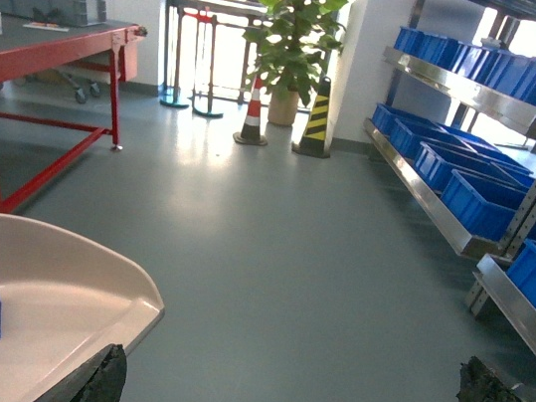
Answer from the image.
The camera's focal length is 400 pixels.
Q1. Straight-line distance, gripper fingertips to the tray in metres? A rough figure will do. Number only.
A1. 0.25

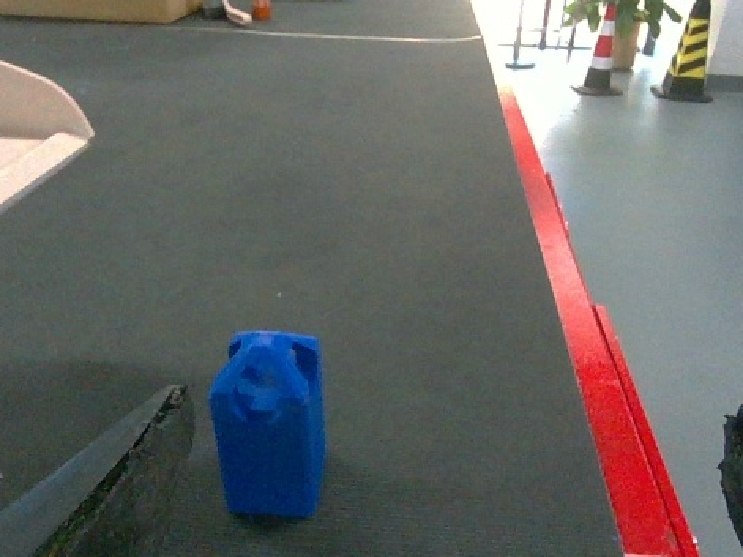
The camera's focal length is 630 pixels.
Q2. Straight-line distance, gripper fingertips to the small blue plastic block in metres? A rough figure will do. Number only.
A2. 0.21

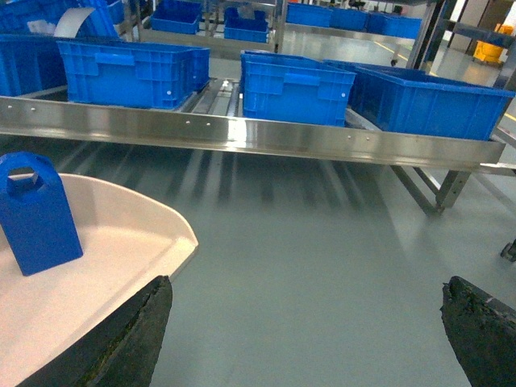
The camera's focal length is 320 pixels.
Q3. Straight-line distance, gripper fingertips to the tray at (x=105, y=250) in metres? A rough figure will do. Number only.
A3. 0.24

